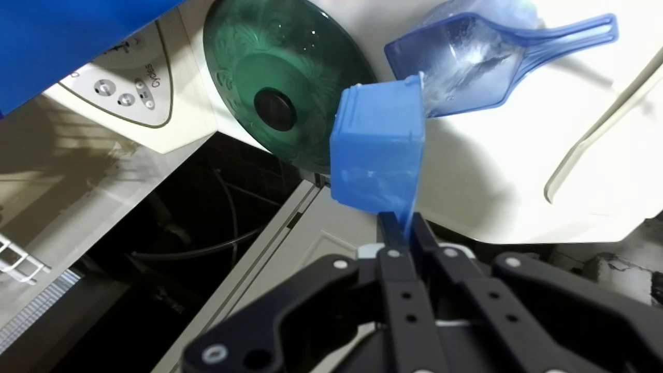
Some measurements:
Which one is more distant from the lens: the translucent blue scoop located at column 475, row 55 or the green lid?
Probably the green lid.
Is the breadth of the black knob smaller than 120 mm?
Yes.
What's the distance from my viewpoint to the black knob? No need to be exact.
It's 417 mm away.
